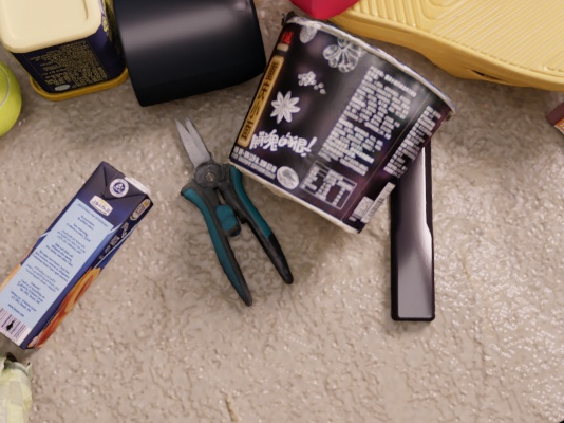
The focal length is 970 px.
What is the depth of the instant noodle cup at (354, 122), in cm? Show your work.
Edge pixels: (282, 23), (452, 113)
Physical size: about 13.1 cm
Size in the image = sqrt((452 - 282)^2 + (113 - 23)^2) = 192 px
Distance = focal length * physical size / size in the image = 970 * 13.1 / 192 = 66.2 cm
